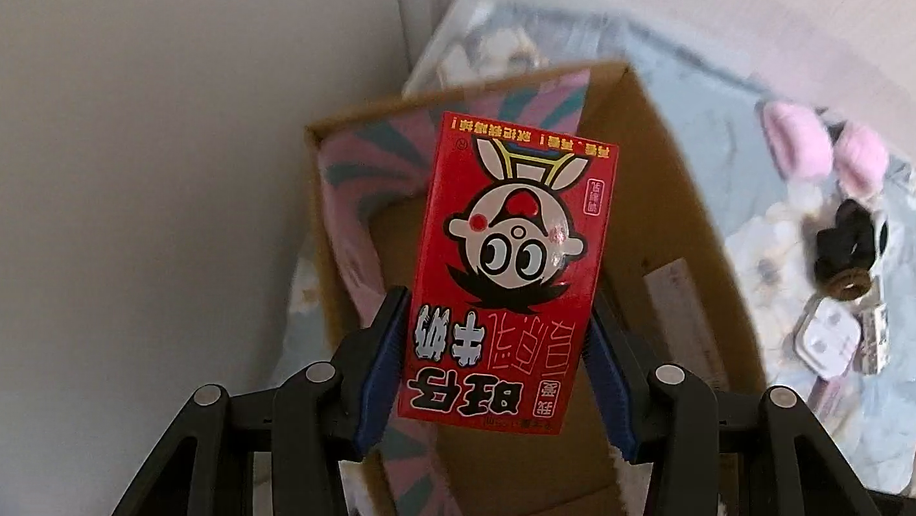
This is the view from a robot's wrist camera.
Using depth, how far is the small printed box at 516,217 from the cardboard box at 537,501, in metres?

0.206 metres

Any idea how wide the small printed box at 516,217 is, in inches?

1.8 inches

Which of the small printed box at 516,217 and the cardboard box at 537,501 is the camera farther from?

The cardboard box

